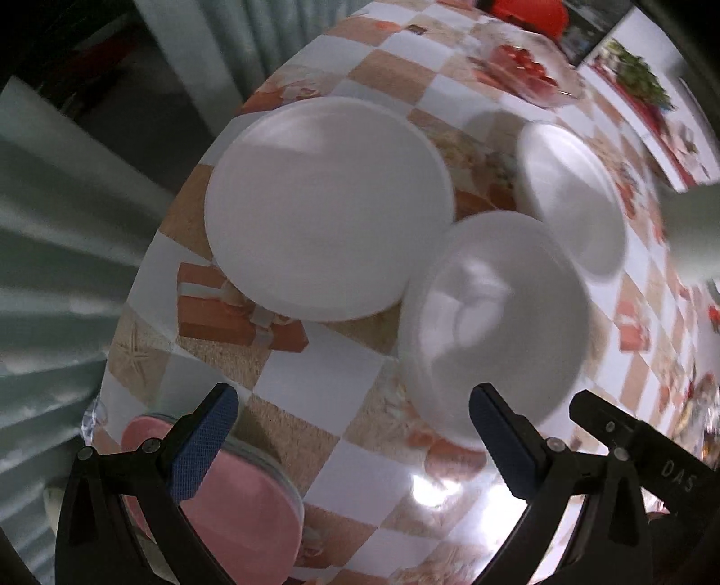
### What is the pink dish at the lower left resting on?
A checked tablecloth

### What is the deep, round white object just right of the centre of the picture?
A bowl

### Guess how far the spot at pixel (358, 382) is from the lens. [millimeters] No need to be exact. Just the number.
181

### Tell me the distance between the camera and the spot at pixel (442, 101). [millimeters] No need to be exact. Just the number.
190

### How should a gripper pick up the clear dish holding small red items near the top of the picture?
Grip it gently by the rim and keep it level so the contents don't spill.

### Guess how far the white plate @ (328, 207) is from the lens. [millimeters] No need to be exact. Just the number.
179

